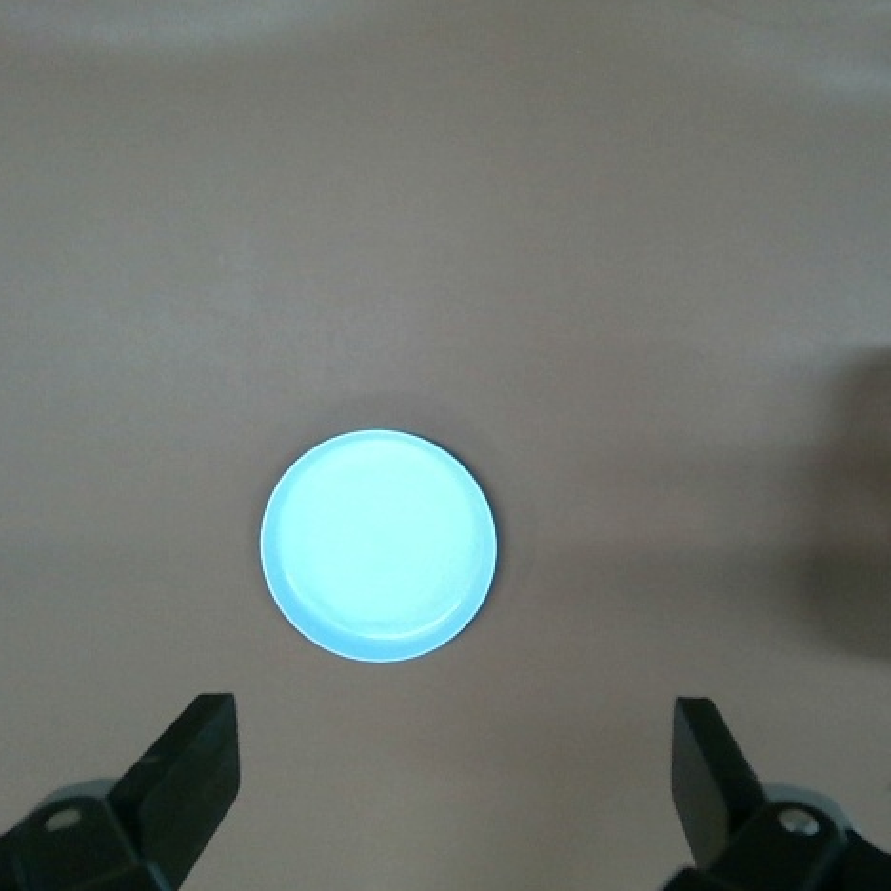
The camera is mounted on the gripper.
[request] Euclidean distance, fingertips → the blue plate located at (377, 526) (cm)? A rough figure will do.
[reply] 44 cm
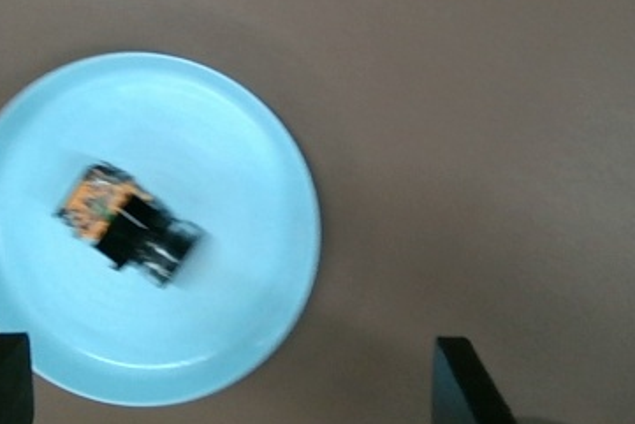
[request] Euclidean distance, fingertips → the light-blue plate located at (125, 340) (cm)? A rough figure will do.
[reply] 23 cm
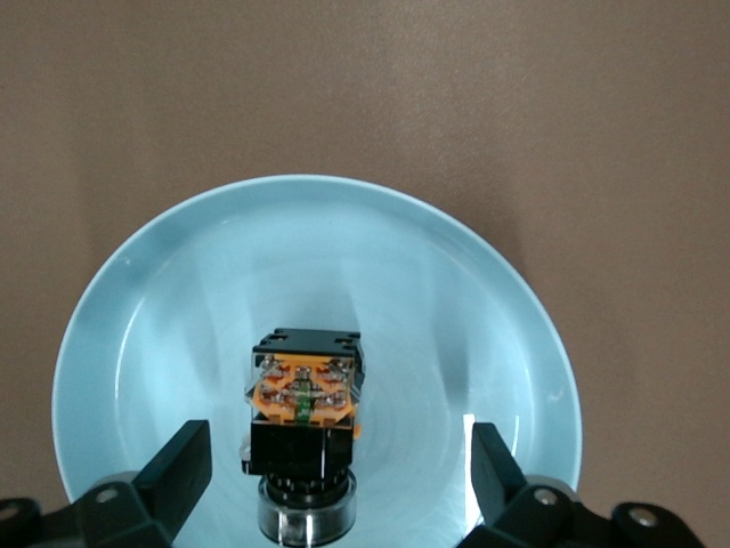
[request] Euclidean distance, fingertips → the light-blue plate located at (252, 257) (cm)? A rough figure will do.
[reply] 8 cm
